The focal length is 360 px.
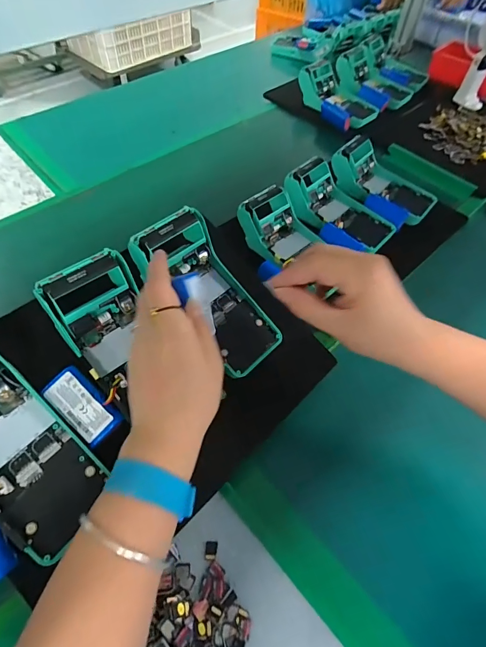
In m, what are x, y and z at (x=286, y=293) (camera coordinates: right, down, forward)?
(0.034, -0.023, 0.281)

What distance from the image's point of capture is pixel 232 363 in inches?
13.98

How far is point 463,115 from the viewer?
761 millimetres

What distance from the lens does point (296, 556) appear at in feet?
1.089

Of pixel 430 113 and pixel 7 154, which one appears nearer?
pixel 7 154

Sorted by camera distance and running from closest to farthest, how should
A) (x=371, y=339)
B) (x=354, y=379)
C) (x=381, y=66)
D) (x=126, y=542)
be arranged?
1. (x=126, y=542)
2. (x=371, y=339)
3. (x=354, y=379)
4. (x=381, y=66)

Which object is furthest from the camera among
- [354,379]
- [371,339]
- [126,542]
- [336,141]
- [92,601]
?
[336,141]

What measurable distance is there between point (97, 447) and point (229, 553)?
16.4 centimetres

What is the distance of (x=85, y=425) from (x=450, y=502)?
1.258 feet

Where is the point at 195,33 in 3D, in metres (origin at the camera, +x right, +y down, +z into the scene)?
(-0.302, -1.829, 2.245)

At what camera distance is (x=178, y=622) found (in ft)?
0.964

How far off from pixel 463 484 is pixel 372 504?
0.350 feet

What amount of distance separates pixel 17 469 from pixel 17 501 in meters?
0.023

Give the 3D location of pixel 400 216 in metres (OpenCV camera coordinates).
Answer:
(0.244, -0.166, 0.552)

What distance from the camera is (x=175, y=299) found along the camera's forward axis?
267mm

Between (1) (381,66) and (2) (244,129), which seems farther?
(1) (381,66)

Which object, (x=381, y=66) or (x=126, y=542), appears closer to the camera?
(x=126, y=542)

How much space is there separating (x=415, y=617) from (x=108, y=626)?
11.14 inches

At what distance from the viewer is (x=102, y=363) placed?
32.4cm

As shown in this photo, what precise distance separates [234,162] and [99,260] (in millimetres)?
525

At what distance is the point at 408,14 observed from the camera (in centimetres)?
89.6

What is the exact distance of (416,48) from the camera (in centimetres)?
102.0

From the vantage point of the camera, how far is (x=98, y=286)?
1.105 ft
